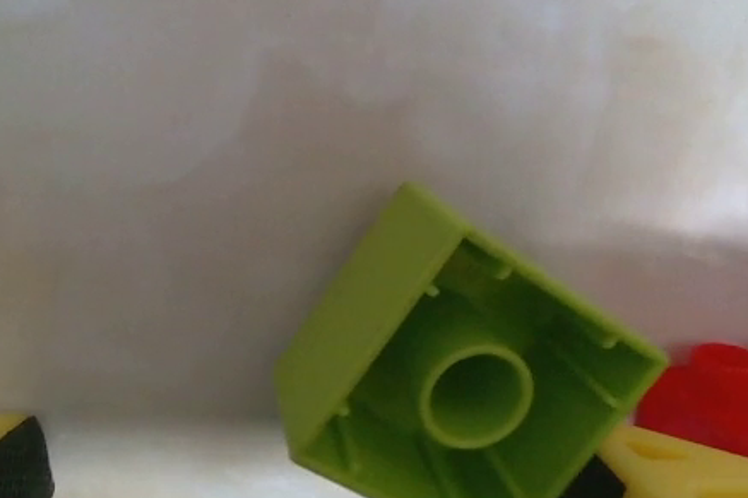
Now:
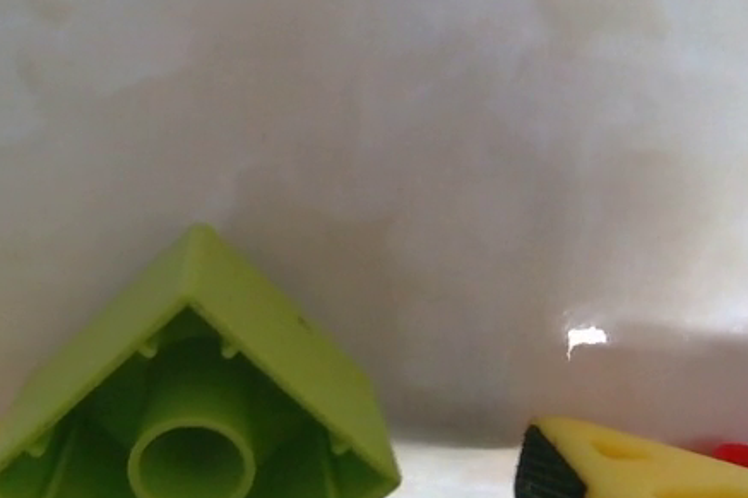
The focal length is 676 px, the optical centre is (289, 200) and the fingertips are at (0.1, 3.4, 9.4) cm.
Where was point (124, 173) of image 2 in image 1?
[149, 52]
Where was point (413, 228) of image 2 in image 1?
[430, 111]
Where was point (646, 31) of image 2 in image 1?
out of view
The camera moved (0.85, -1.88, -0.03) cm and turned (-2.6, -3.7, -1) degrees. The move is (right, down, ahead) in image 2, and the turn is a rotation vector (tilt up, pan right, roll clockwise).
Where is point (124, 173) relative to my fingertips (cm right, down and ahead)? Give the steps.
Same point in image 1: (149, 52)
Lens distortion: small
Corrected for the turn = (149, 52) rotated by (2.6, 3.7, 1) degrees = (196, 19)
Disparity in y = 19 - 173 = -154 px
Pixels from centre = 19 - 200 = -181 px
Depth = (focal length * move down - pixels from centre * move ahead) / disparity = (676 * (-1.88) - (-181) * (-0.03)) / (-154) = (-1270.88 - 5.43) / (-154) = -1276.31 / (-154) = 8.3 cm
Right of the camera = (x - centre x) * depth / focal length = (124 - 289) * 8.3 / 676 = -2.0 cm
Down from the camera = (y - centre y) * depth / focal length = (173 - 200) * 8.3 / 676 = -0.3 cm
Offset = (right, down, depth) - fingertips = (-2.0, -0.3, 8.3) - (0.1, 3.4, 9.4) = (-2.1, -3.7, -1.1) cm
Between the fingers? no
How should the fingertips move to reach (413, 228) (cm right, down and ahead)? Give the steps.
Same point in image 1: (430, 111)
Lens distortion: small
Corrected for the turn = (430, 111) rotated by (2.6, 3.7, 1) degrees = (479, 81)
Disparity in y = 81 - 228 = -147 px
Pixels from centre = 81 - 200 = -119 px
Depth = (focal length * move down - pixels from centre * move ahead) / disparity = (676 * (-1.88) - (-119) * (-0.03)) / (-147) = (-1270.88 - 3.57) / (-147) = -1274.45 / (-147) = 8.7 cm
Right of the camera = (x - centre x) * depth / focal length = (413 - 289) * 8.7 / 676 = 1.6 cm
Down from the camera = (y - centre y) * depth / focal length = (228 - 200) * 8.7 / 676 = 0.4 cm
Offset = (right, down, depth) - fingertips = (1.6, 0.4, 8.7) - (0.1, 3.4, 9.4) = (1.5, -3.0, -0.7) cm
Between the fingers? no
